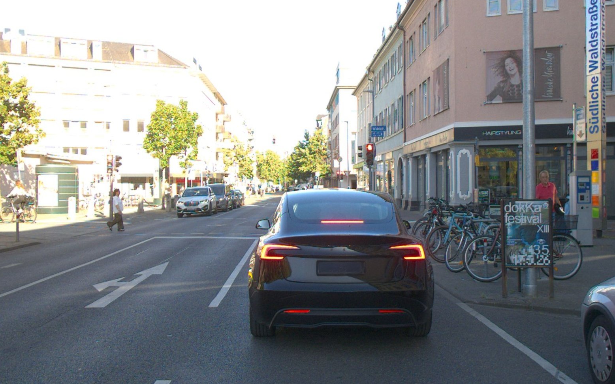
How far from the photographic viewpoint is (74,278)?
35.8 ft

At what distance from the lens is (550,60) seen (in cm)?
2590

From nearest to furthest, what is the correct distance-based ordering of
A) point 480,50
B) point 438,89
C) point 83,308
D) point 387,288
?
point 387,288 < point 83,308 < point 480,50 < point 438,89

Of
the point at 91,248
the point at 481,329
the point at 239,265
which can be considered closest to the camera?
the point at 481,329

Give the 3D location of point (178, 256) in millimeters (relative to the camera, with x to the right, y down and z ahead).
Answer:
(-2808, 1336, 13960)

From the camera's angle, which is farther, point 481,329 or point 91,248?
point 91,248

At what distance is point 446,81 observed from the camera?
94.3ft

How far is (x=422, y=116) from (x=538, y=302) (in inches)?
1083

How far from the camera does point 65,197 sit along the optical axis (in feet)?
121

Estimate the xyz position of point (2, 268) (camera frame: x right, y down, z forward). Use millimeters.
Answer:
(-6219, 1482, 13144)

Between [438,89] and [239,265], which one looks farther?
[438,89]

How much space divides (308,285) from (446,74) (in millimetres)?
24670

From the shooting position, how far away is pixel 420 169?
37264 millimetres

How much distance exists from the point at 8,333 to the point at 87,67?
78446mm

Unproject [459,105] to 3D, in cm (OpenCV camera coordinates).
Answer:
(653, -353, 2722)

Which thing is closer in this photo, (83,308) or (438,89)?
(83,308)

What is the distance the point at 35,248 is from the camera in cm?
1749

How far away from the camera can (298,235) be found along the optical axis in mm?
5759

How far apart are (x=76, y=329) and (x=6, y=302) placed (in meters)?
2.54

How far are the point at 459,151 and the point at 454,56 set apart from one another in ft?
12.8

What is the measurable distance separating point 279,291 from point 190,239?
42.7ft

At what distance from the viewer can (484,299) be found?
849 centimetres

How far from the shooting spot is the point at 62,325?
7.07 metres
